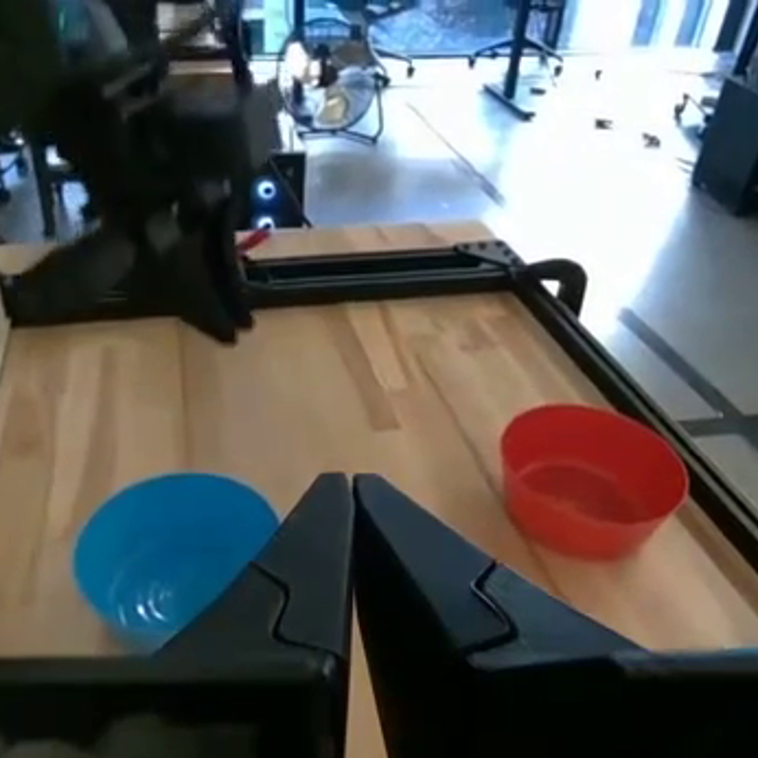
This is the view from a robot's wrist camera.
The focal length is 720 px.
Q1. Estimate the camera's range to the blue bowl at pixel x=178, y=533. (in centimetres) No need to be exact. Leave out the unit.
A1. 45

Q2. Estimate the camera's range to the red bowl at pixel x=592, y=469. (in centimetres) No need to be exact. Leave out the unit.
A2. 52

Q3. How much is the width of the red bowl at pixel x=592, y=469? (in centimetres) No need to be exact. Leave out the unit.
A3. 12

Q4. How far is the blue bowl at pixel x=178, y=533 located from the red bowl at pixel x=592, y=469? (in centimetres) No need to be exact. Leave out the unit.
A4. 30

